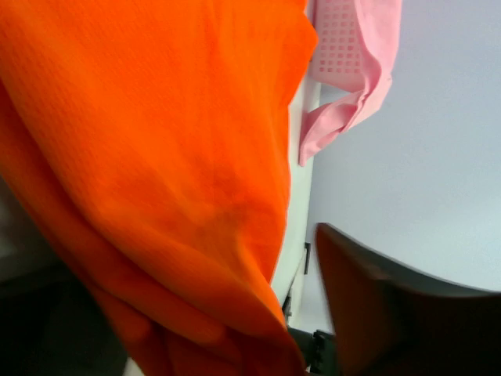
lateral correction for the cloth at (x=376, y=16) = Right.
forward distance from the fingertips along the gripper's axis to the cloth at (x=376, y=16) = 0.330 meters.
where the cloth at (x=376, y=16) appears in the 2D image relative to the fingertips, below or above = Above.
